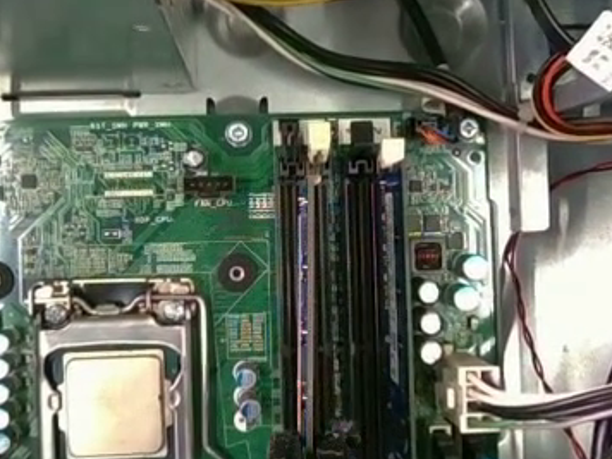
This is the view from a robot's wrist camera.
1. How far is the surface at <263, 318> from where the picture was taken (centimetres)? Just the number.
21.3
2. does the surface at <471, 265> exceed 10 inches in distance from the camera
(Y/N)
N.
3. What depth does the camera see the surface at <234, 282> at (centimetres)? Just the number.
21.2
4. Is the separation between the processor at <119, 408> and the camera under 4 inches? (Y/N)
N.
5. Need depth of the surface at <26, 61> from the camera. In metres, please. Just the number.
0.167
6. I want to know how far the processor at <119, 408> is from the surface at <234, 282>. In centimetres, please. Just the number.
5.1
